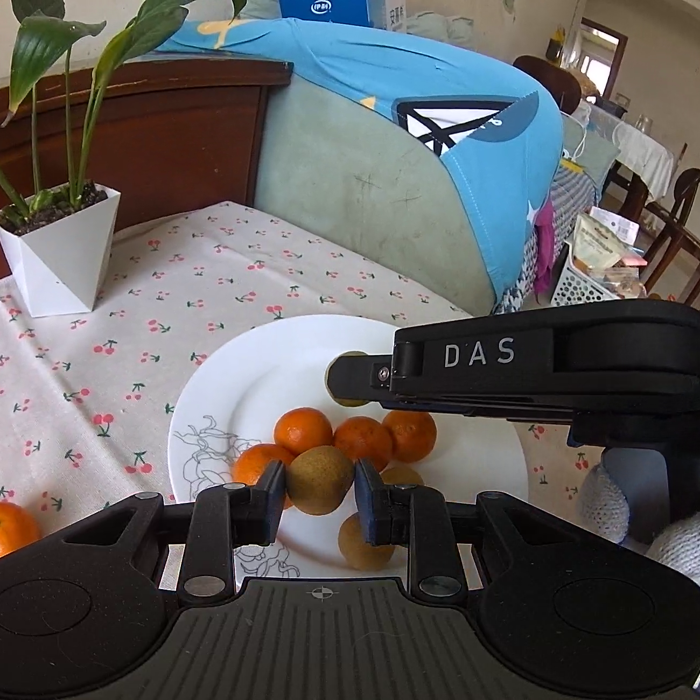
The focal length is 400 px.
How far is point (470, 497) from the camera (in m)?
0.207
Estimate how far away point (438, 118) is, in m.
0.303
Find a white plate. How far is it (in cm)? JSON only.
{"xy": [263, 366], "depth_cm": 24.7}
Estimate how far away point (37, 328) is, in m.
0.251
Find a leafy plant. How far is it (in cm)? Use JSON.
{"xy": [56, 250], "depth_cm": 21.8}
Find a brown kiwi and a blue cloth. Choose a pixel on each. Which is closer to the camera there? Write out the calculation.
Brown kiwi: at (321, 479), depth ≈ 14.4 cm
Blue cloth: at (498, 184), depth ≈ 30.4 cm
Comparison: 14.4 < 30.4
Answer: brown kiwi
